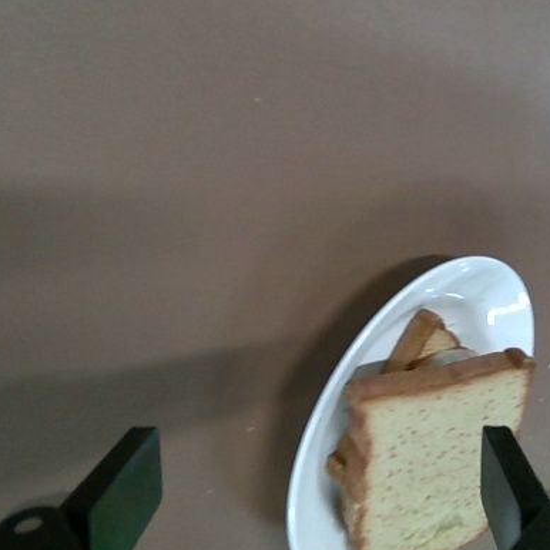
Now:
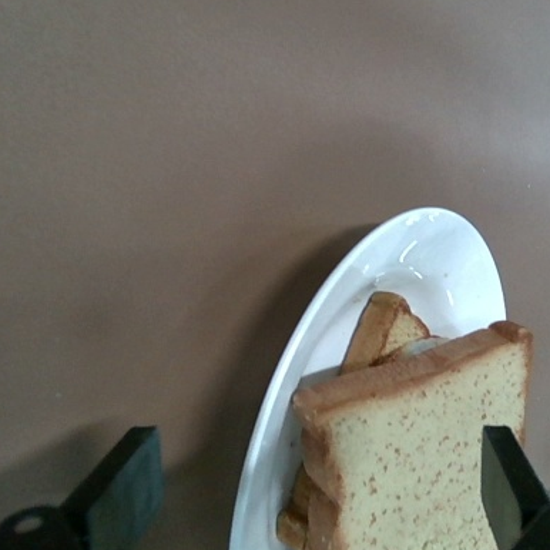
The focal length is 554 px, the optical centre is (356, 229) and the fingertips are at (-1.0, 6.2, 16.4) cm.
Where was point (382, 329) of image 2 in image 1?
[420, 340]
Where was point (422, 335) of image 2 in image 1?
[453, 346]
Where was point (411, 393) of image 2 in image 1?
[429, 395]
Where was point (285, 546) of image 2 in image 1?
[329, 478]
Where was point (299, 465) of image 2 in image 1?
[347, 425]
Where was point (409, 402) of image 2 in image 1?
[427, 401]
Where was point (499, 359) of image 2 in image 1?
[503, 379]
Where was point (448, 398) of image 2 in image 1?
[457, 402]
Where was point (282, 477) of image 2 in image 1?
[335, 430]
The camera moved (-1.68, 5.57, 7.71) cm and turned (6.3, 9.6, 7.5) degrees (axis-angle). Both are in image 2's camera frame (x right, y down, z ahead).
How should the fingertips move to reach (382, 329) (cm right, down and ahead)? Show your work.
Match in image 1: (420, 340)
Lens distortion: small
With the camera's turn undone = (420, 340) rotated by (-6.3, -9.6, -7.5) degrees = (346, 400)
Parallax in y = 400 - 329 = 71 px
Pixels from centre = 400 - 229 = 171 px
Depth = (focal length * move down - pixels from centre * move ahead) / parallax = (554 * 5.57 - 171 * 7.71) / 71 = (3085.78 - 1318.41) / 71 = 1767.37 / 71 = 24.9 cm
Right of the camera = (x - centre x) * depth / focal length = (382 - 356) * 24.9 / 554 = 1.2 cm
Down from the camera = (y - centre y) * depth / focal length = (329 - 229) * 24.9 / 554 = 4.5 cm
From the fingertips = (right, down, depth) - fingertips = (1.2, 4.5, 24.9) - (-1.0, 6.2, 16.4) = (2.2, -1.7, 8.5) cm
Between the fingers? no
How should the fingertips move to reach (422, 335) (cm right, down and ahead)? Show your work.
Match in image 1: (453, 346)
Lens distortion: small
With the camera's turn undone = (453, 346) rotated by (-6.3, -9.6, -7.5) degrees = (379, 401)
Parallax in y = 401 - 335 = 66 px
Pixels from centre = 401 - 229 = 172 px
Depth = (focal length * move down - pixels from centre * move ahead) / parallax = (554 * 5.57 - 172 * 7.71) / 66 = (3085.78 - 1326.12) / 66 = 1759.66 / 66 = 26.7 cm
Right of the camera = (x - centre x) * depth / focal length = (422 - 356) * 26.7 / 554 = 3.2 cm
Down from the camera = (y - centre y) * depth / focal length = (335 - 229) * 26.7 / 554 = 5.1 cm
From the fingertips = (right, down, depth) - fingertips = (3.2, 5.1, 26.7) - (-1.0, 6.2, 16.4) = (4.2, -1.1, 10.3) cm
Between the fingers? no
